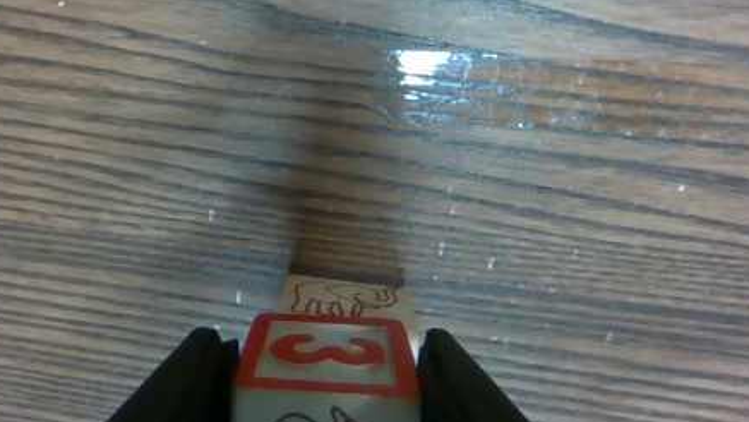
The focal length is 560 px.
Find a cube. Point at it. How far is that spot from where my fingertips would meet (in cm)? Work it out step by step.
Where the fingertips would meet: at (301, 363), depth ≈ 9.5 cm
Cube: at (326, 385), depth ≈ 8.2 cm
Ahead = object depth − fingertip depth = 8.2 − 9.5 = -1.3 cm
Right of the fingertips ≈ 0.4 cm
Down from the fingertips ≈ -0.1 cm
Straight-line distance = √(ahead² + right² + down²) = √((-1.3)² + 0.4² + (-0.1)²) = 1.4 cm
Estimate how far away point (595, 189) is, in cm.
13.6
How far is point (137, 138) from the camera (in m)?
0.143
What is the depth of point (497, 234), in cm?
13.9
